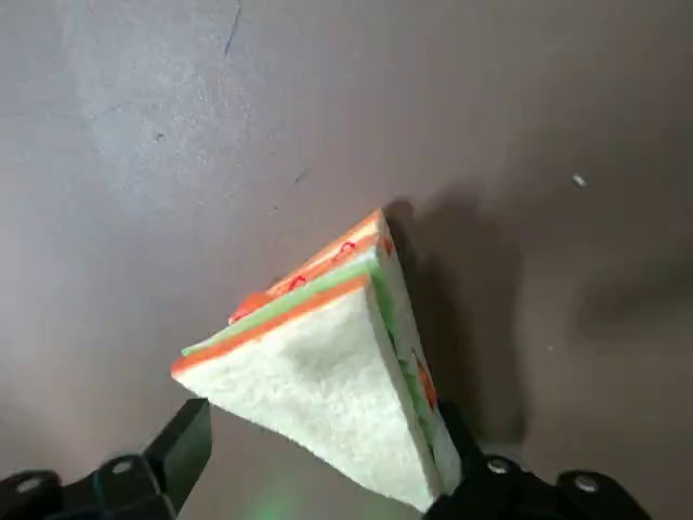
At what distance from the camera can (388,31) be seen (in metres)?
0.133

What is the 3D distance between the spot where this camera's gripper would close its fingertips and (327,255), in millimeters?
61

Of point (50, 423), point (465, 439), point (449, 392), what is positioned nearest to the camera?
point (465, 439)

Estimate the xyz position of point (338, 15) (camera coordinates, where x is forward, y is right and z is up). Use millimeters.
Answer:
(135, -3, 80)

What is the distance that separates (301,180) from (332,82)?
0.041 metres

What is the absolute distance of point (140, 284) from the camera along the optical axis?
24.5cm

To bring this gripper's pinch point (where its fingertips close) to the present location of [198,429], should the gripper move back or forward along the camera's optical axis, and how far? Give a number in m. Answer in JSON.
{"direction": "back", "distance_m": 0.024}

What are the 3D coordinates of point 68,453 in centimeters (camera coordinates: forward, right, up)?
(44.5, -29.9, -20.5)

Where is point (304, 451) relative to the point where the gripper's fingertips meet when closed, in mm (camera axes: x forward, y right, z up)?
(134, -21, -77)

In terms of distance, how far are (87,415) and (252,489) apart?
0.543 ft

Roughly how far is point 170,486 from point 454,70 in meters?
0.146

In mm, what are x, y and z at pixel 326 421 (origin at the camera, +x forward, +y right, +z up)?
(180, -9, -69)

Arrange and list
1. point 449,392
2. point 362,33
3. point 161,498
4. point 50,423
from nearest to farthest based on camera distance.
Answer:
point 161,498, point 362,33, point 449,392, point 50,423

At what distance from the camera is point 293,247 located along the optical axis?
19.3 cm

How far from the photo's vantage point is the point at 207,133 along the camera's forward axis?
0.175 m

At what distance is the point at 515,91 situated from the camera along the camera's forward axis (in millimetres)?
130

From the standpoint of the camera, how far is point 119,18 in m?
0.159

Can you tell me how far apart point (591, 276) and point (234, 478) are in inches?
12.66

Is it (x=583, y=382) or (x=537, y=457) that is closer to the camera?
(x=583, y=382)

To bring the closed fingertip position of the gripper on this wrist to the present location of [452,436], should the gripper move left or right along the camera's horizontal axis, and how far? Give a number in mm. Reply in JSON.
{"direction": "right", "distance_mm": 38}

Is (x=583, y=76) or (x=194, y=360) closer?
(x=583, y=76)

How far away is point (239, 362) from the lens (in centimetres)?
17.2

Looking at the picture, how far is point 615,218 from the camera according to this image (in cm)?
14.1

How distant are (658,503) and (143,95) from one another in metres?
0.307

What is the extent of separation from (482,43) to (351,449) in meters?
0.166

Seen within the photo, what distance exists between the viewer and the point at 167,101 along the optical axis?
0.172 meters

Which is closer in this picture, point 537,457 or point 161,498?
point 161,498
